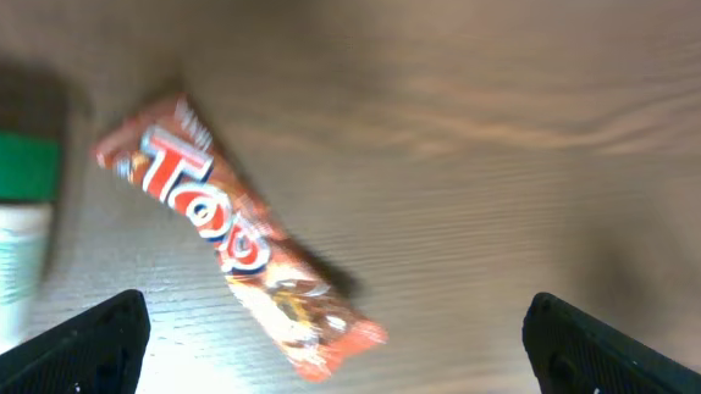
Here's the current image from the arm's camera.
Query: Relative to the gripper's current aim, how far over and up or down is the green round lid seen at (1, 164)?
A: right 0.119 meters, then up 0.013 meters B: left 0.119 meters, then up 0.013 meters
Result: B
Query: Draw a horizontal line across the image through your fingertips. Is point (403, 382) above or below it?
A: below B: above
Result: A
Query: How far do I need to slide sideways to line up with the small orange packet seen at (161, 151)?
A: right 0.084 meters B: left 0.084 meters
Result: B
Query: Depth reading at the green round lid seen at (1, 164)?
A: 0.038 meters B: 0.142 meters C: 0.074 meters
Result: B
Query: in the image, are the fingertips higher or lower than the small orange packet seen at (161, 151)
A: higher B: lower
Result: B
